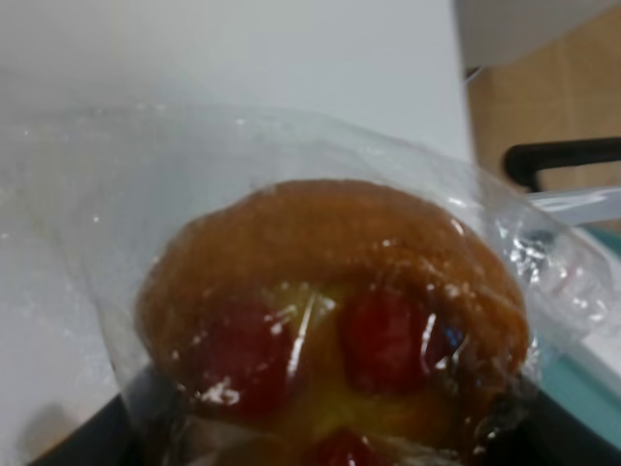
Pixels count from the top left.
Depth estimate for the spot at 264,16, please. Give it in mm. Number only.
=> 239
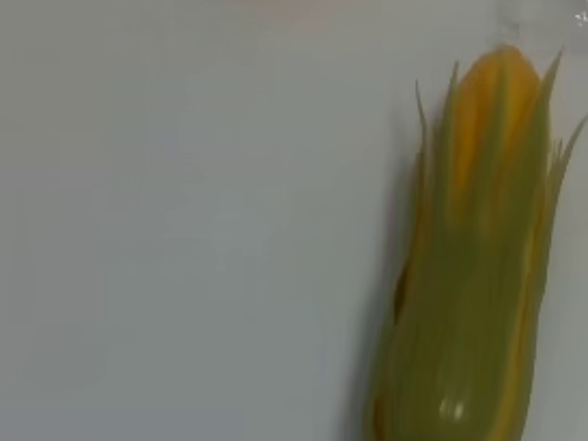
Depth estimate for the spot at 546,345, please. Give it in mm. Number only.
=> 431
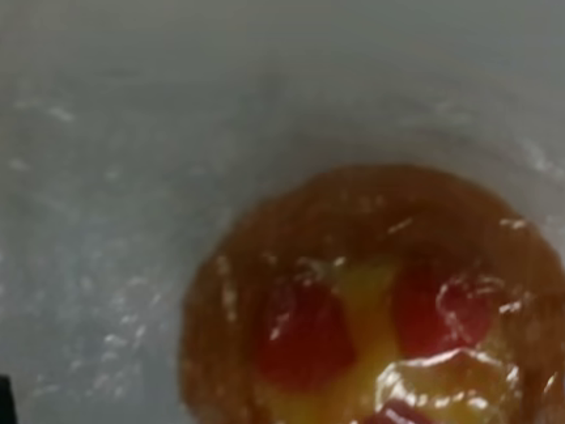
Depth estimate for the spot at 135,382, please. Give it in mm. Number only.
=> 170
